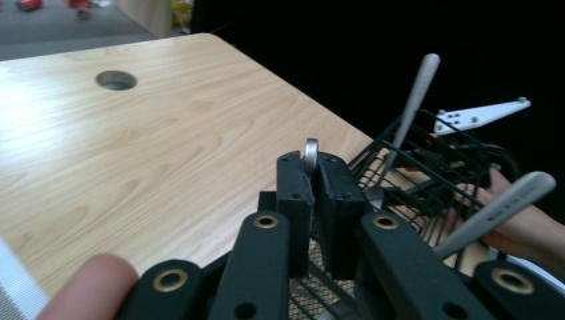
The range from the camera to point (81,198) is 25.8 centimetres.
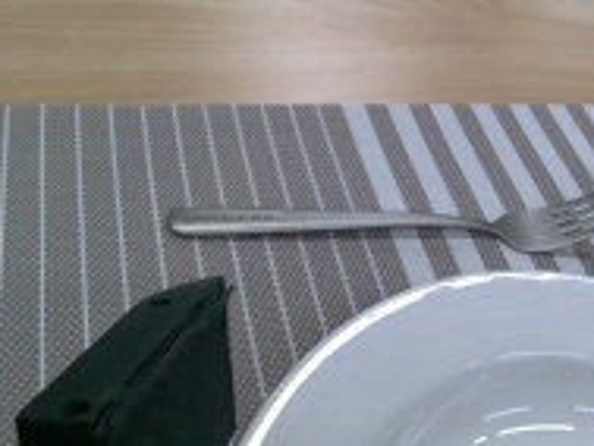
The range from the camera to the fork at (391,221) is 27.7 centimetres.
